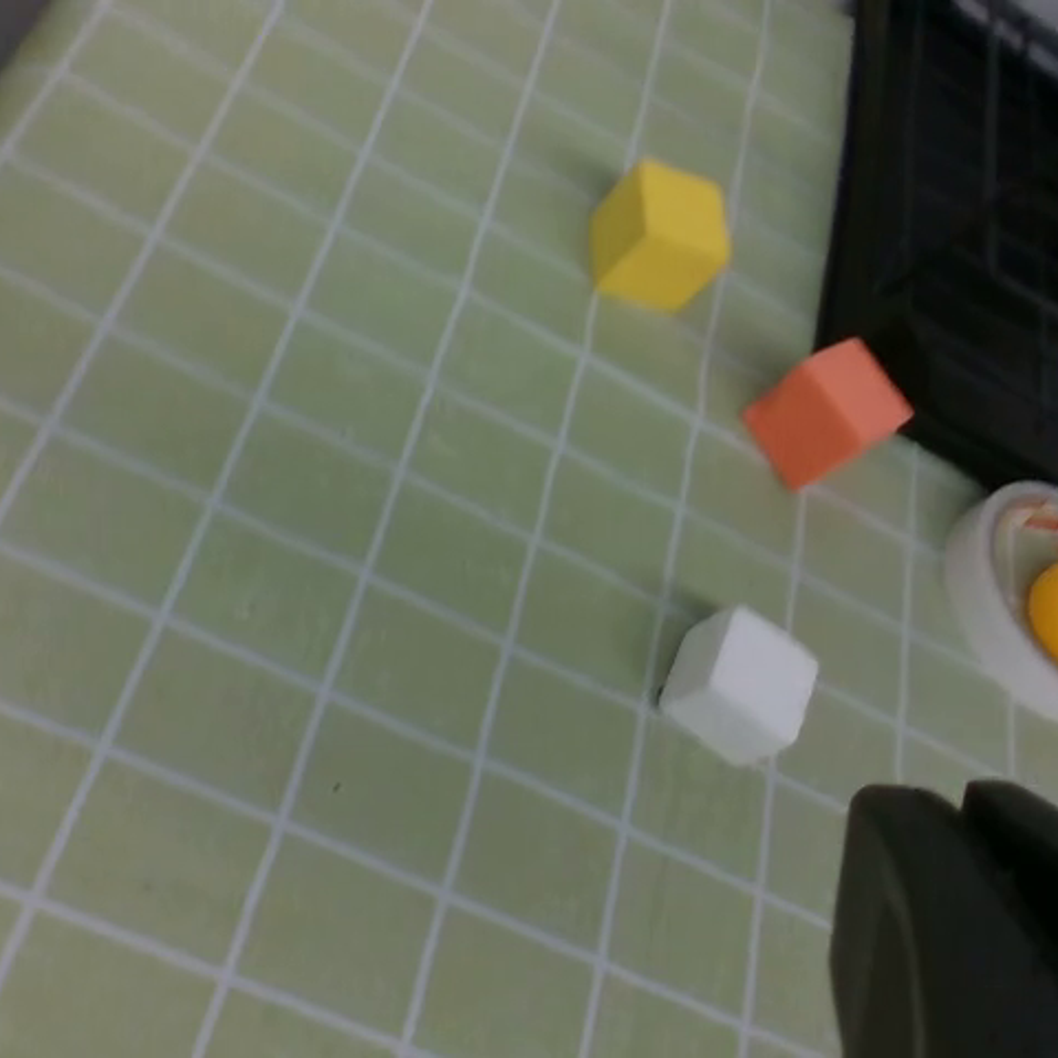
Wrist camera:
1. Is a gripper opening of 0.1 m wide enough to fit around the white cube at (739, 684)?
yep
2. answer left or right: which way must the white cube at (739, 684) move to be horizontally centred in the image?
left
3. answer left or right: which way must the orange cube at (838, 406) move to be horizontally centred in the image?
left
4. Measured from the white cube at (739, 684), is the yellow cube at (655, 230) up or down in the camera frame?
up
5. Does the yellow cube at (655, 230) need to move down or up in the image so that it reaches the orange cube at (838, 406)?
down
